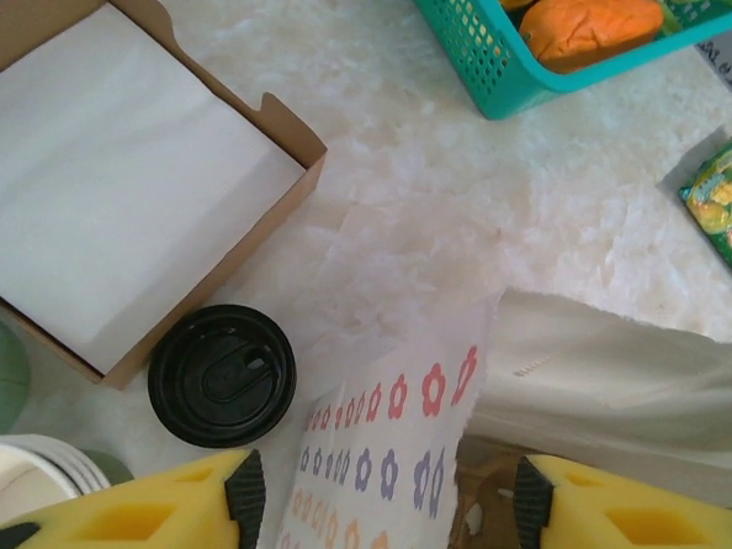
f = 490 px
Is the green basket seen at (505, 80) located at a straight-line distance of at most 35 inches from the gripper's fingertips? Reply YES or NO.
YES
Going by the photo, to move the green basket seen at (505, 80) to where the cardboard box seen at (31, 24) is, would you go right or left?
left
